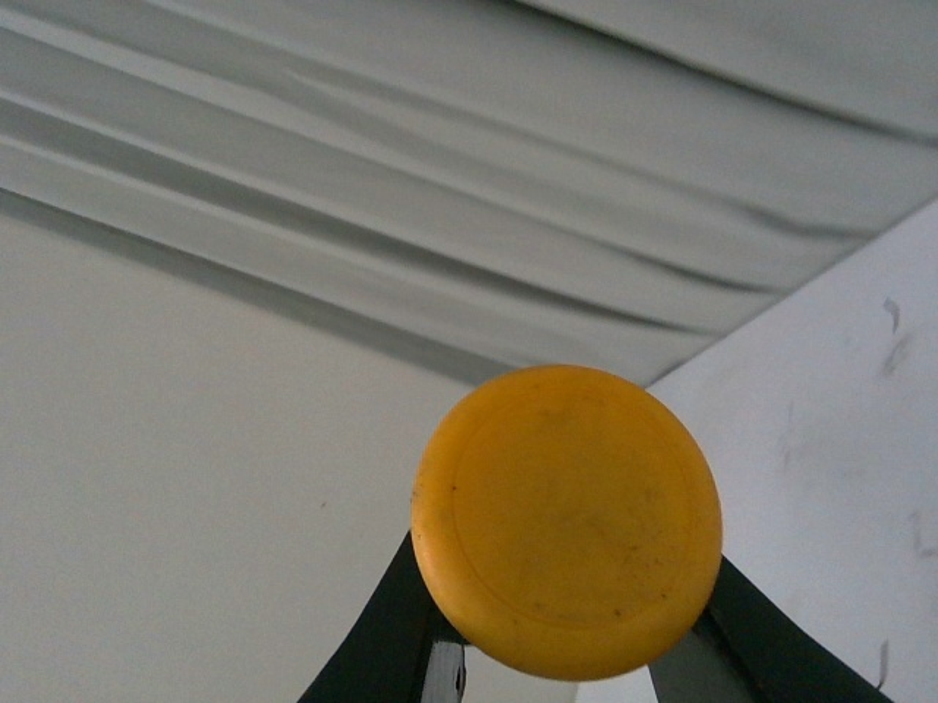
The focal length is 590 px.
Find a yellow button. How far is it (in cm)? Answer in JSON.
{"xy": [564, 511], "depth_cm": 6.7}
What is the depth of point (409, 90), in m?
0.436
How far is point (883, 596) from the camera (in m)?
0.379
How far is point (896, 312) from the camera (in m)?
0.450
